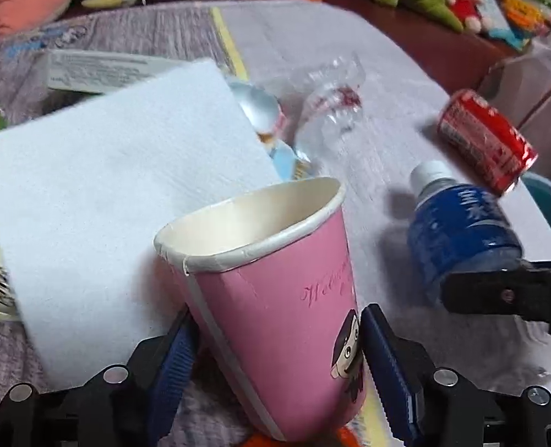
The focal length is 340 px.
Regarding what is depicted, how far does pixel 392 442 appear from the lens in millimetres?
136

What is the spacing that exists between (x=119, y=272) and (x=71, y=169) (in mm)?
54

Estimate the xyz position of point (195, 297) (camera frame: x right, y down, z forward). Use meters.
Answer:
(-0.023, 0.021, 0.092)

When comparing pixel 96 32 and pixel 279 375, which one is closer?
pixel 279 375

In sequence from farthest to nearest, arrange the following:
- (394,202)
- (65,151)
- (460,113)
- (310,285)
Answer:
(460,113), (394,202), (65,151), (310,285)

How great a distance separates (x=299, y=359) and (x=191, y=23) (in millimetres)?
424

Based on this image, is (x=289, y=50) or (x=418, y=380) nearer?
(x=418, y=380)

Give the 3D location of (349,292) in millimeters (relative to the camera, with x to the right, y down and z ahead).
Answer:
(23, 22, 103)

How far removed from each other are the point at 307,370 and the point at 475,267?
0.333 feet

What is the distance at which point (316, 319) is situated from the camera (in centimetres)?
9.3

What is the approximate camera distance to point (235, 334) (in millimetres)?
92

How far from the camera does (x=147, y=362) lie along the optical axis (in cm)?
7.9

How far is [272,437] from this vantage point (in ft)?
0.364

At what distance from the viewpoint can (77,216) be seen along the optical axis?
12.9 cm

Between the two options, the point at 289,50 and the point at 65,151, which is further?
the point at 289,50

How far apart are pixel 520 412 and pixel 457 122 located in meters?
0.261

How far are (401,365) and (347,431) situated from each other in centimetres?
6.8

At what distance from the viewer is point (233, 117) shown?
0.162 meters

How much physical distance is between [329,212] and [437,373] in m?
0.052

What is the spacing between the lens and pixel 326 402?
0.103 meters

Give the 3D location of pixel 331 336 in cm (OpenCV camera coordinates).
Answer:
(1.7, 3.4, 9.7)

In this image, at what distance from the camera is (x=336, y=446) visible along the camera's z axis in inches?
4.28

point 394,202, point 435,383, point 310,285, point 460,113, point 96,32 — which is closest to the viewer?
point 435,383
